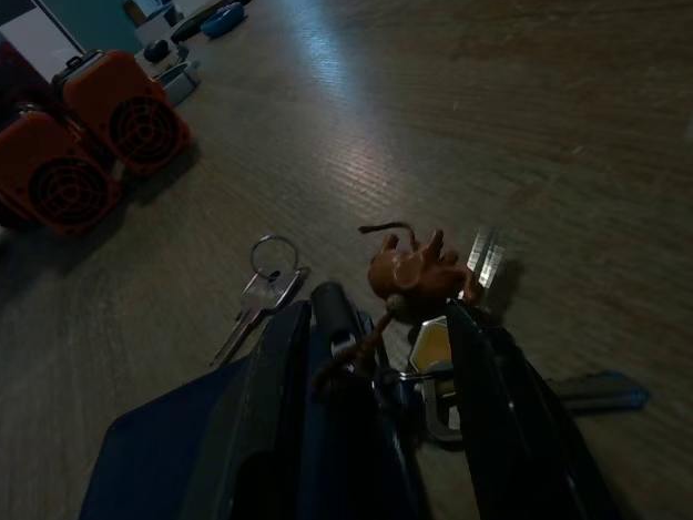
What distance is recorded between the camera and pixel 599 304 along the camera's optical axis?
0.387 feet

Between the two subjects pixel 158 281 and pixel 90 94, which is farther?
pixel 90 94

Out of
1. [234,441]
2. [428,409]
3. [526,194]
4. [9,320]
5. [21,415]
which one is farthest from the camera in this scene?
[9,320]

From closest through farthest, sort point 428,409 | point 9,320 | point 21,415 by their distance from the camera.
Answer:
point 428,409 < point 21,415 < point 9,320

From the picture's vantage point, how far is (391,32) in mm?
344

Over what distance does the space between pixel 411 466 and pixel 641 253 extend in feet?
0.285

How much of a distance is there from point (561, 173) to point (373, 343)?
0.310 ft

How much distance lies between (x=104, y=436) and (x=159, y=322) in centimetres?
6.0

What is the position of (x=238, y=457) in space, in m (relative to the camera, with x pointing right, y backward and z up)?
(-0.016, -0.064, -0.029)

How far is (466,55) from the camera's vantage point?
25.5cm

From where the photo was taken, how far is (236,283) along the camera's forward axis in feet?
0.683

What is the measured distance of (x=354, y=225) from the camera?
195mm

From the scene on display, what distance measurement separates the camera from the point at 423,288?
0.135 m

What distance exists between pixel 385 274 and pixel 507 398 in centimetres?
7.5

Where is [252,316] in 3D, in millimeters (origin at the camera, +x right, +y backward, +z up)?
(-39, -181, -24)

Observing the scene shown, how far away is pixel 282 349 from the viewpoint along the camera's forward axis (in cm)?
8.4

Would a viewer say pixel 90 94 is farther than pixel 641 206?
Yes

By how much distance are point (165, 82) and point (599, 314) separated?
0.544 meters

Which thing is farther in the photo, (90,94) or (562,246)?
(90,94)

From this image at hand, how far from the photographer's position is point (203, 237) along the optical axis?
258 millimetres

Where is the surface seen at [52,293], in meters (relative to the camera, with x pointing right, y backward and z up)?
(-0.221, -0.324, -0.025)

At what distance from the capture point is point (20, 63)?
416 millimetres

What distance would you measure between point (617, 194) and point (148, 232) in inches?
11.60
